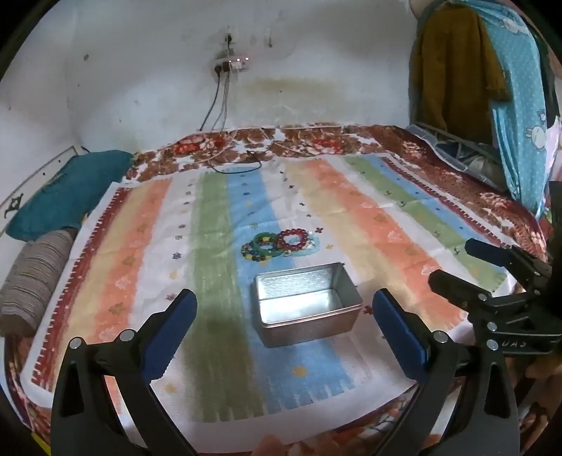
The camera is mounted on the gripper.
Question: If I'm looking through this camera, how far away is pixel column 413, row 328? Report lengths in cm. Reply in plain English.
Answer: Along the camera's viewing axis, pixel column 413, row 328 is 7.2 cm out.

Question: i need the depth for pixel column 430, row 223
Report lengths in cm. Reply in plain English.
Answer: Measured from the camera, pixel column 430, row 223 is 53.5 cm away.

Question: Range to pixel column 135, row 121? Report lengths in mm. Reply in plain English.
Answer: The estimated depth of pixel column 135, row 121 from the camera is 822 mm.

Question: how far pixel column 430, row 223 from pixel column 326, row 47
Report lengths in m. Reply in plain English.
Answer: A string stretched from pixel column 430, row 223 to pixel column 326, row 47 would measure 1.031 m.

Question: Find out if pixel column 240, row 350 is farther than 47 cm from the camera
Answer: no

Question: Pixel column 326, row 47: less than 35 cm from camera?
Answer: no

